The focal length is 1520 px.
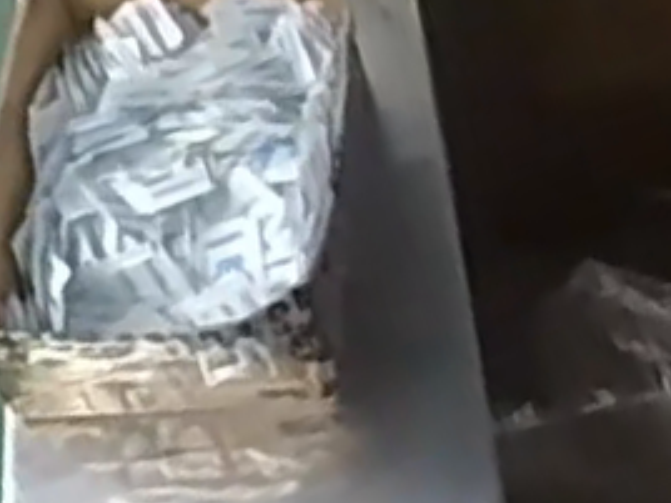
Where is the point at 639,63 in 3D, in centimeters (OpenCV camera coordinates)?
(25.6, -15.9, 126.5)

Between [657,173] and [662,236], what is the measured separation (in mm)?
54

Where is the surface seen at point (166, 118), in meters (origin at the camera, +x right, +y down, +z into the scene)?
(-0.085, -0.067, 0.787)

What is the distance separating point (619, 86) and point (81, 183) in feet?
2.05

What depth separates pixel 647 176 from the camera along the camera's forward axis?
1.27 m

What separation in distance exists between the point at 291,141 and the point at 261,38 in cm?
6.5

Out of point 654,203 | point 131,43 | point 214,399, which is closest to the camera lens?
point 214,399

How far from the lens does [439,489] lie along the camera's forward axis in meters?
0.72

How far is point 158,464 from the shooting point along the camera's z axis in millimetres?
766

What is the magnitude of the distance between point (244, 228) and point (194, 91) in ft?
0.28

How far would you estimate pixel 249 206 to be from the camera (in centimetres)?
75.8

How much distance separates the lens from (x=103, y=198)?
0.76 m

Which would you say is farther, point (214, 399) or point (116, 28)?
point (116, 28)

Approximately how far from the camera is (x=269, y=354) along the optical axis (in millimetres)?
679

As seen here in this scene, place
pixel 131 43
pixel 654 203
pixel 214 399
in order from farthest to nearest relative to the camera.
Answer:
1. pixel 654 203
2. pixel 131 43
3. pixel 214 399

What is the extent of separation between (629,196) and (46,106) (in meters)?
0.63

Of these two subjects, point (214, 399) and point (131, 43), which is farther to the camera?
point (131, 43)

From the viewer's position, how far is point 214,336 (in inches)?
26.35

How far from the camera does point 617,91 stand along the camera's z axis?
4.146 feet

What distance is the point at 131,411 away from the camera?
74.6 centimetres

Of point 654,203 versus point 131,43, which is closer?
point 131,43

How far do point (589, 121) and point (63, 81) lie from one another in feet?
1.94

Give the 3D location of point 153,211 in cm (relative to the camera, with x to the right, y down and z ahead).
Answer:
(-8.7, -1.9, 75.2)
